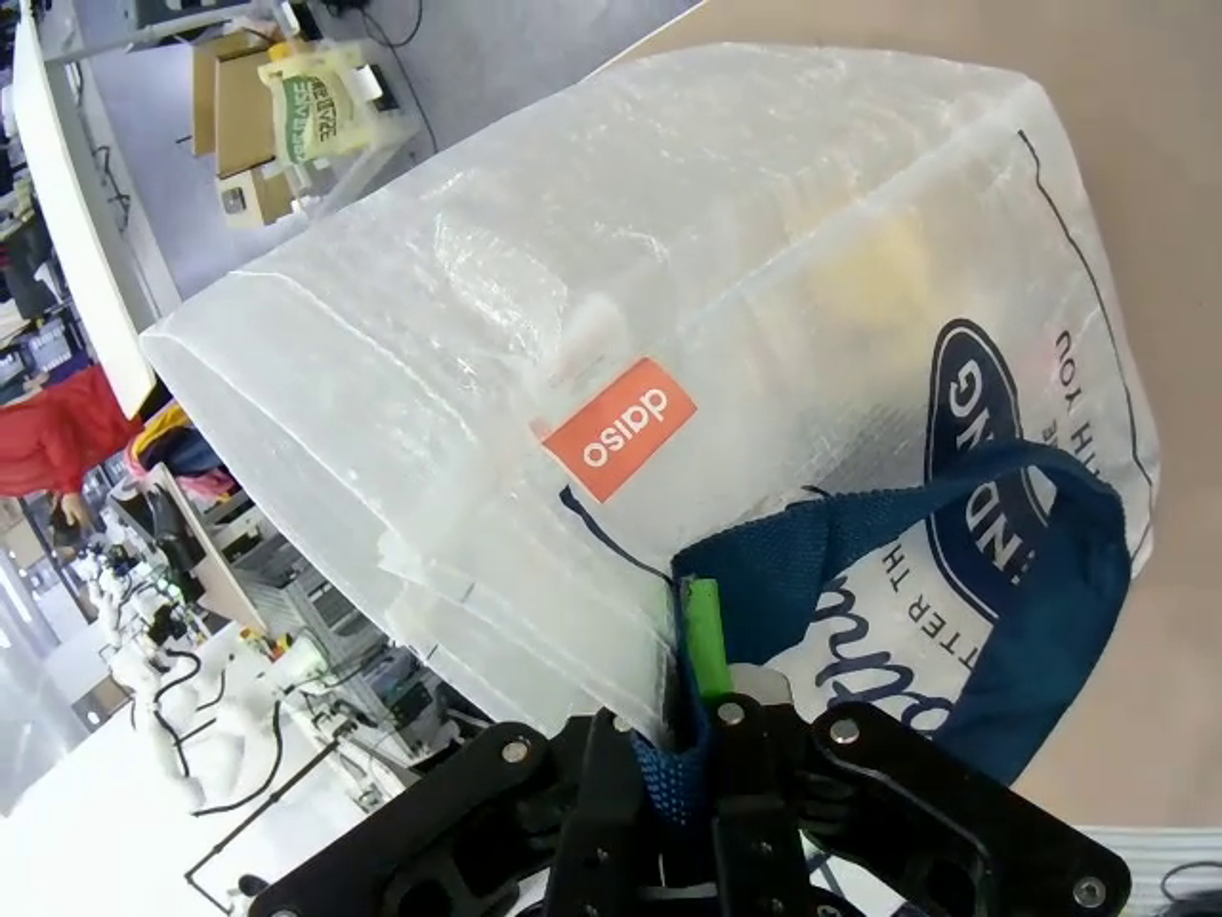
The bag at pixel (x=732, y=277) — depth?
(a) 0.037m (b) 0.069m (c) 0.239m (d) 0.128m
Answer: d
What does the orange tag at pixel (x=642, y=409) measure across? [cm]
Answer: 1.4cm
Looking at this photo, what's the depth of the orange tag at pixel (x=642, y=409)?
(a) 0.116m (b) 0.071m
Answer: a
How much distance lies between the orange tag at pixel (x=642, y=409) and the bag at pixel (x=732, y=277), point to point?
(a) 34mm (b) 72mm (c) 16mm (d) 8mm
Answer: a
